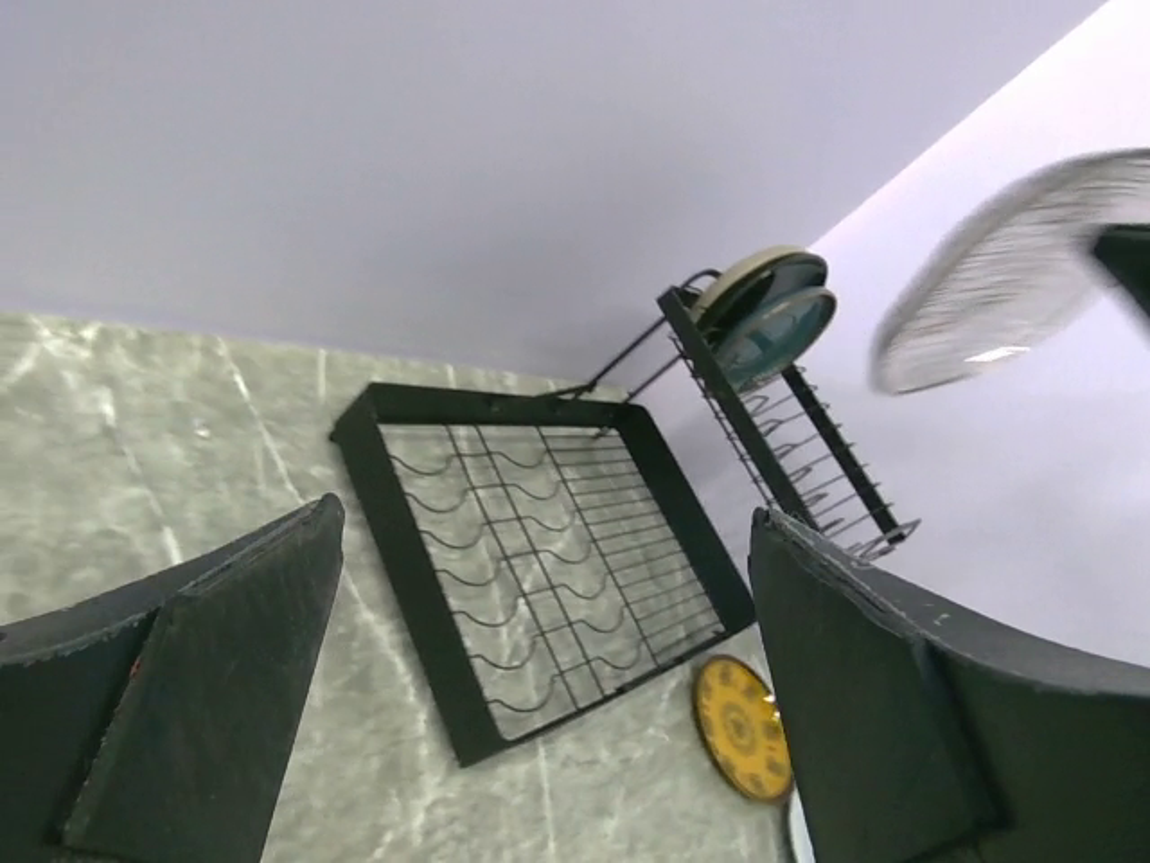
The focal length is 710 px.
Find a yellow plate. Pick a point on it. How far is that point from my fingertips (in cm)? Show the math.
Where the fingertips would meet: at (544, 520), depth ≈ 14.9 cm
Yellow plate: at (737, 714), depth ≈ 73.2 cm
Forward = object depth - fingertip depth = 73.2 - 14.9 = 58.3 cm
Right of the fingertips ≈ 17.8 cm
Down from the fingertips ≈ 27.3 cm
Total distance = sqrt(forward^2 + right^2 + down^2) = sqrt(58.3^2 + 17.8^2 + 27.3^2) = 66.8 cm
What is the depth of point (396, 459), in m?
0.592
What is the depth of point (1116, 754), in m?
0.051
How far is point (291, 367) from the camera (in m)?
0.595
